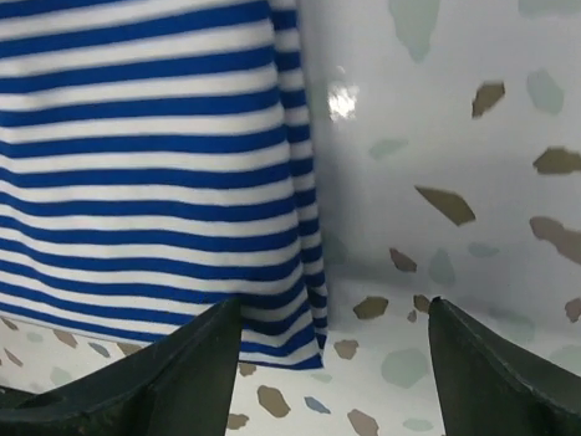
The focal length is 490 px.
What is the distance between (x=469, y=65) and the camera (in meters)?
0.118

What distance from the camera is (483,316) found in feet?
0.486

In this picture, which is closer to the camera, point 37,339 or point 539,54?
point 539,54

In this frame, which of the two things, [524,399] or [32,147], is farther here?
[32,147]

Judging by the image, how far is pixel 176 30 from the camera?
0.126 metres

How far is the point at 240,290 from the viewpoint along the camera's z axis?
0.149 m

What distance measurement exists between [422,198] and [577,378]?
6.8 cm

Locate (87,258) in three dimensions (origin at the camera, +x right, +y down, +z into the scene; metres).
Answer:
(-0.068, 0.014, 0.170)

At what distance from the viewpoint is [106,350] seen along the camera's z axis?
238mm

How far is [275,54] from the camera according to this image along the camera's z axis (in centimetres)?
12.7

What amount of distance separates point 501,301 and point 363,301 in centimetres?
4.5

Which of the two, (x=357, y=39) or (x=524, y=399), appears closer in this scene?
(x=524, y=399)

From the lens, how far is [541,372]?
84 millimetres

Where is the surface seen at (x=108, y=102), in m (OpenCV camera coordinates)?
(-0.050, -0.032, 0.143)

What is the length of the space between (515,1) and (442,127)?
0.108ft

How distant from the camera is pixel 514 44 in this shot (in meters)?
0.112

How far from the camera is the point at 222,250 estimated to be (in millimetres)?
144

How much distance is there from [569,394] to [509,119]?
0.072 metres

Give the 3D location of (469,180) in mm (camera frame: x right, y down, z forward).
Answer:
(49, -10, 131)

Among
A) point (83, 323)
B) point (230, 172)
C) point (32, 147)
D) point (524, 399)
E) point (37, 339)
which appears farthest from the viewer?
point (37, 339)

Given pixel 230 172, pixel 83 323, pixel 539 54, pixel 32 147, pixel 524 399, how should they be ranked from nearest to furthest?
pixel 524 399, pixel 539 54, pixel 230 172, pixel 32 147, pixel 83 323

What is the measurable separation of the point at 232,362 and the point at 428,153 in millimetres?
79

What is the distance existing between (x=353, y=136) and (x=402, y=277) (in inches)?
1.89
